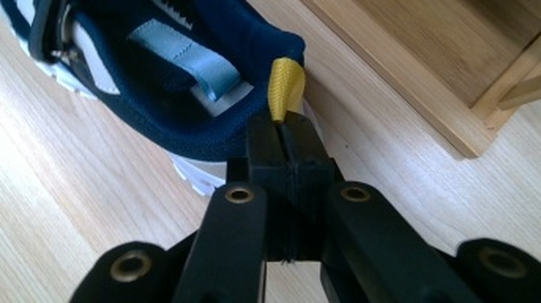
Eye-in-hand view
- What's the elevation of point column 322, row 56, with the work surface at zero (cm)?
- 0.0 cm
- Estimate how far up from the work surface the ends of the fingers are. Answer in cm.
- 9.6 cm
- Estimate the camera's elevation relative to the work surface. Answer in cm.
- 20.7 cm
